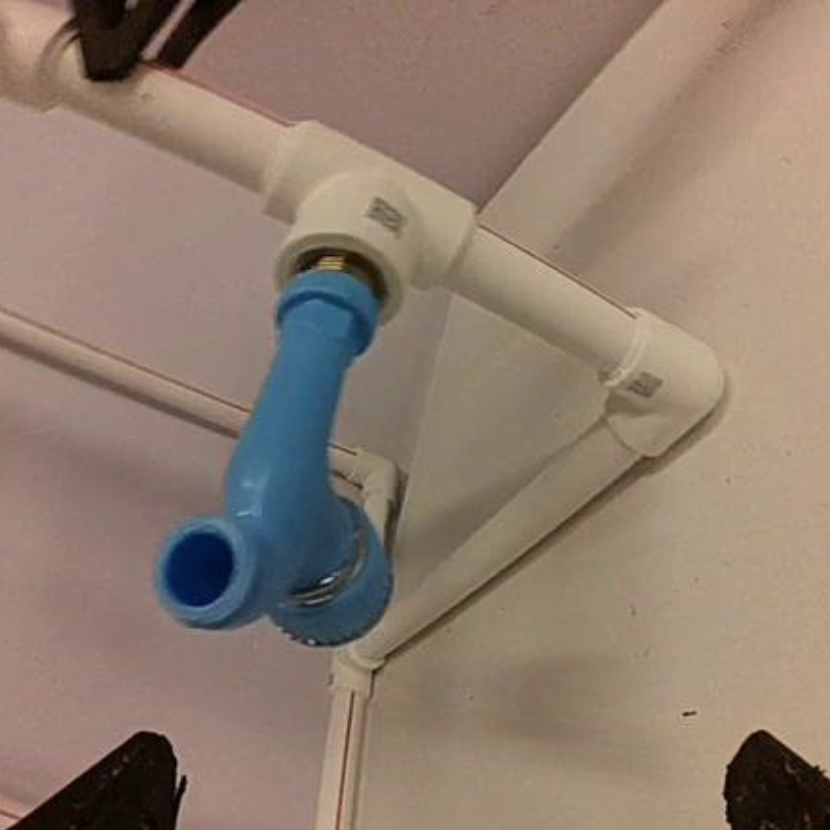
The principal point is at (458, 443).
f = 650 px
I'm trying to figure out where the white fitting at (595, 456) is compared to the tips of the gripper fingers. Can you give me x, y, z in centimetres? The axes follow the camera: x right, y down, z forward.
5.9, -4.6, 18.1
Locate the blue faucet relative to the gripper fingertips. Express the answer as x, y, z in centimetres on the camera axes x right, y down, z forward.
-3.2, -3.0, 2.7
